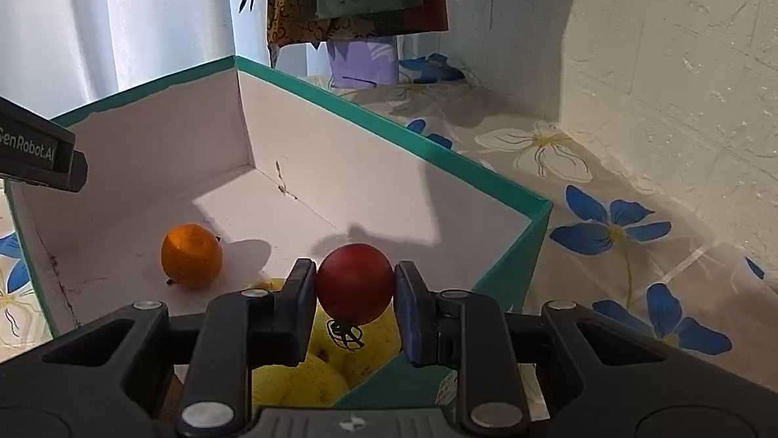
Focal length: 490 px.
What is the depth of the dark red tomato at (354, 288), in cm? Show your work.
Actual span ≈ 2.4 cm
Edges: (354, 243), (354, 326)
Span in pixels = 326 - 243 = 83 px
Distance = focal length × actual span / span in pixels = 490 × 2.4 / 83 = 14.2 cm
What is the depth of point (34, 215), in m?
0.312
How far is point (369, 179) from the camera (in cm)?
31.6
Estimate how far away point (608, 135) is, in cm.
42.0
